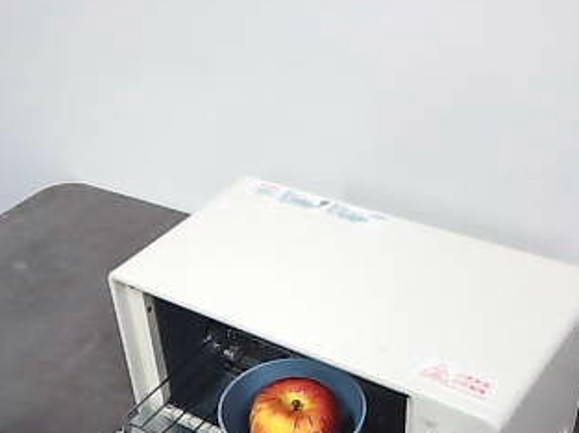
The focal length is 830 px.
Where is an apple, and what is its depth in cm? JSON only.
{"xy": [293, 417], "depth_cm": 64.6}
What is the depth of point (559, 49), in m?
0.792
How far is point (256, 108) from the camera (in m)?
1.030
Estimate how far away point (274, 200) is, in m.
0.801
